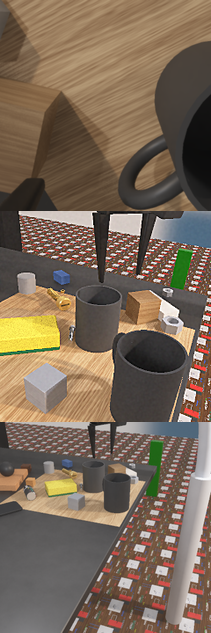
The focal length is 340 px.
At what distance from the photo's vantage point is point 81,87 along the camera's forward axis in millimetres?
236

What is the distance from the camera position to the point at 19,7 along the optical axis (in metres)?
0.22

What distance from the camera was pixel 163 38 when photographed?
8.85 inches

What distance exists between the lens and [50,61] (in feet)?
0.76

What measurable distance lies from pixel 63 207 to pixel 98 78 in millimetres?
103

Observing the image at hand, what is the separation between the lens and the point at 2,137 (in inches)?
7.53

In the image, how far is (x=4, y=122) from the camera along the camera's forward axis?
0.19 m

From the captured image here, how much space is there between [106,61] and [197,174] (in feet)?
0.31

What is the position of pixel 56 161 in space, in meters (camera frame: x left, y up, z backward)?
(0.035, -0.041, -0.251)

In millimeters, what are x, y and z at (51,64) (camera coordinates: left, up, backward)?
(36, 27, -233)

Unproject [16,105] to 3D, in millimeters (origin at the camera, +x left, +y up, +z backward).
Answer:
(48, 0, -186)

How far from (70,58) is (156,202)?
11.4 centimetres

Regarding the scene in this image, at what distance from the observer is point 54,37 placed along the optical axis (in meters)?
0.23

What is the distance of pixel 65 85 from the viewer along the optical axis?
0.24 metres

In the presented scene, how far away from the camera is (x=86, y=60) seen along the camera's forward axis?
9.09 inches
